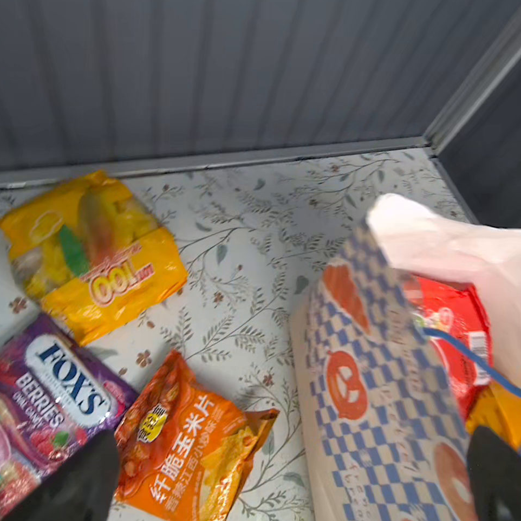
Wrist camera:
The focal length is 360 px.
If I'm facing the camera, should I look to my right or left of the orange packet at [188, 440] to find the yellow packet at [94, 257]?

Right

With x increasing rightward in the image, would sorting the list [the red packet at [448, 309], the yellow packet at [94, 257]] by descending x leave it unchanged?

Yes

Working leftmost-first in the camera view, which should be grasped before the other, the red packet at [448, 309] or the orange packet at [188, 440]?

The orange packet

